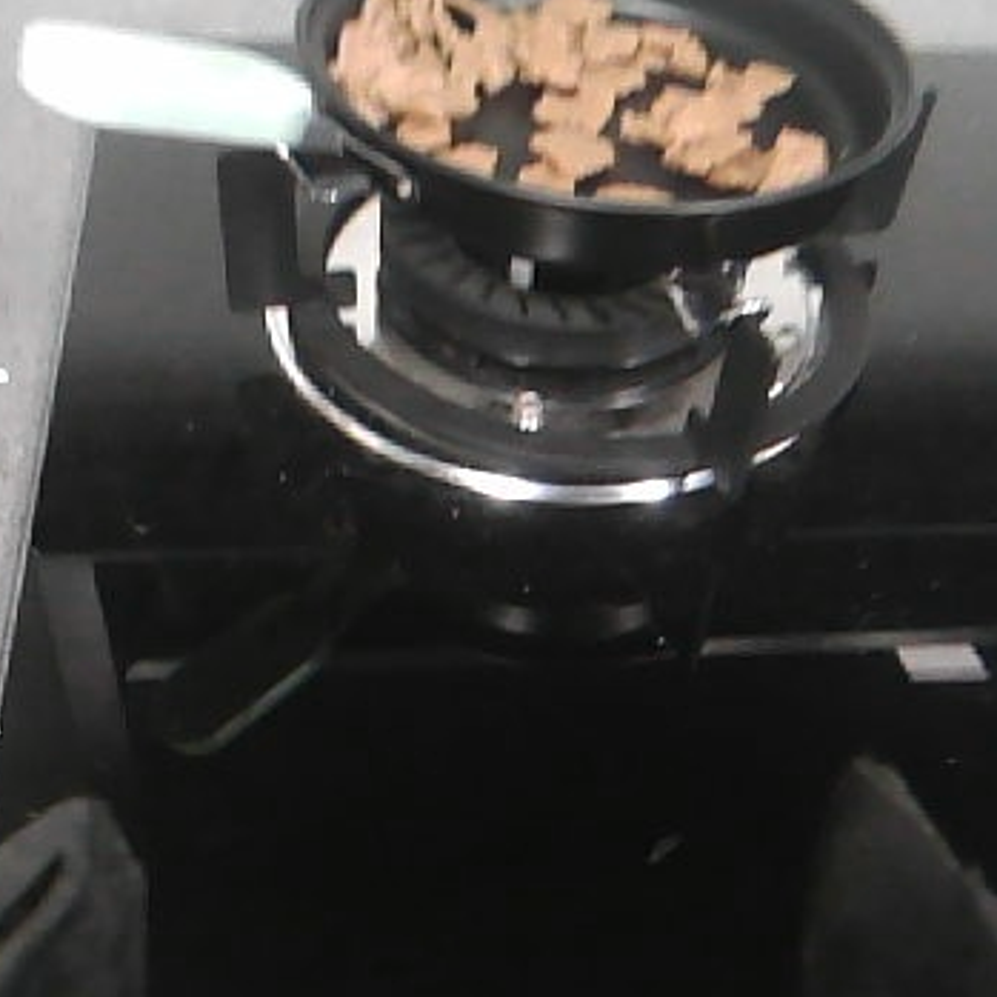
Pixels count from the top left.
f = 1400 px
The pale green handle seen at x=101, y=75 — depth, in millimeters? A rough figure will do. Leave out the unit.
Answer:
285
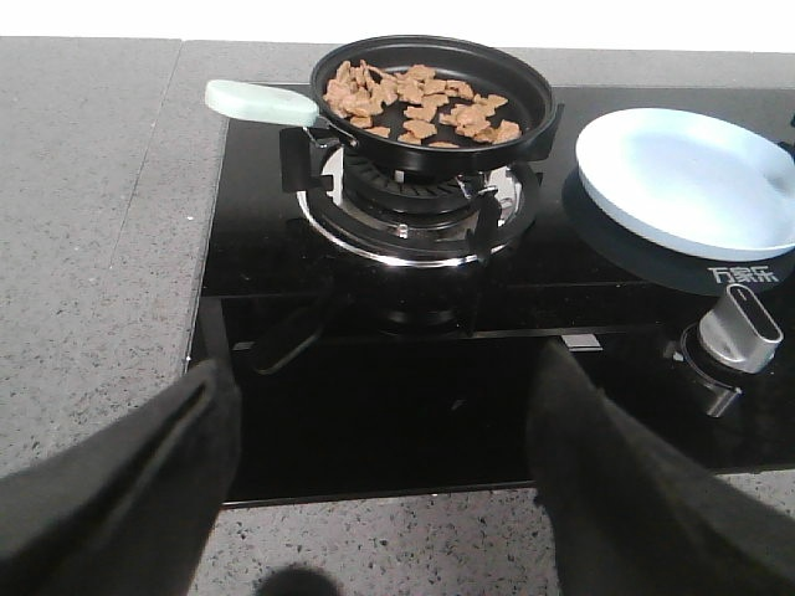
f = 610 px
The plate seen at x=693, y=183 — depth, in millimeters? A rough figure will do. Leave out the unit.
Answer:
488
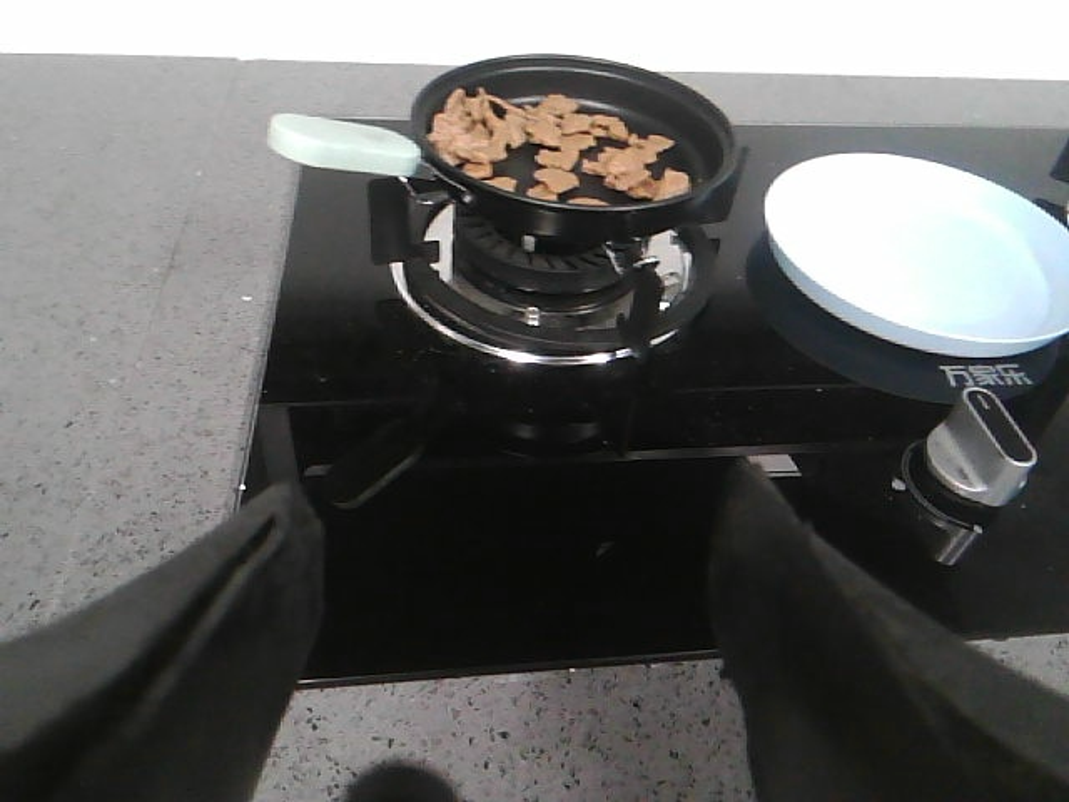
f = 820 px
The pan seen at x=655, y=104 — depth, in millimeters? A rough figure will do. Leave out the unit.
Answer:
462
